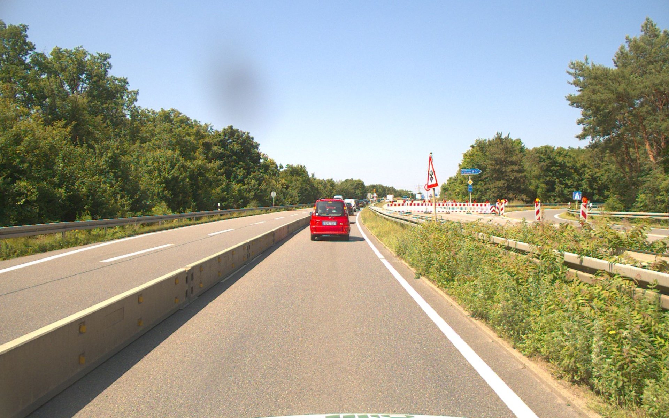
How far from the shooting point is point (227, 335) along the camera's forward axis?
6493mm

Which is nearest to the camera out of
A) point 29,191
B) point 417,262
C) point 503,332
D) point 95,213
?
point 503,332

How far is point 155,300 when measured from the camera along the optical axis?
22.2ft

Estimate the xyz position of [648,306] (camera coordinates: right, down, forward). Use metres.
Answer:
(2.61, 0.82, 4.76)

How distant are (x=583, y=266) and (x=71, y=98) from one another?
53.1 m

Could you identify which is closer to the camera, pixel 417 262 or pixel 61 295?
pixel 61 295

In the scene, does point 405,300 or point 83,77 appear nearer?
point 405,300

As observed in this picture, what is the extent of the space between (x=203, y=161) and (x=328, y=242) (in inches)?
1590

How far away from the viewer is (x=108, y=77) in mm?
60309

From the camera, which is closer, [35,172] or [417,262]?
[417,262]

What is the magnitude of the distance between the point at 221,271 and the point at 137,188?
97.2ft

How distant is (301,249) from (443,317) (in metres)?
11.0

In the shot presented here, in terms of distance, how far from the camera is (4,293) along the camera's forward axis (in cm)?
933

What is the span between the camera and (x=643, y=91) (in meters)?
42.9

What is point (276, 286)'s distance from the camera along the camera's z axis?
10.3m

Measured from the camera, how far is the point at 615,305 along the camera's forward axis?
15.4ft

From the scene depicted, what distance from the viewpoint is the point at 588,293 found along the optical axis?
5.98 m

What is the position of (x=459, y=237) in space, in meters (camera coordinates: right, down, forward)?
(2.24, 0.56, 10.59)

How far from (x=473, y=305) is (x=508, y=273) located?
939 millimetres

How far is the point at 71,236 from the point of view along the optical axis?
1989cm

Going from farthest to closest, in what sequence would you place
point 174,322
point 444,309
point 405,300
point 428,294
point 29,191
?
point 29,191, point 428,294, point 405,300, point 444,309, point 174,322

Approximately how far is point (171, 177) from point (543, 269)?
42248mm

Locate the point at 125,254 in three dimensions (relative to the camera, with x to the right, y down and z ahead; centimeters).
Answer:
(-614, 134, 1613)
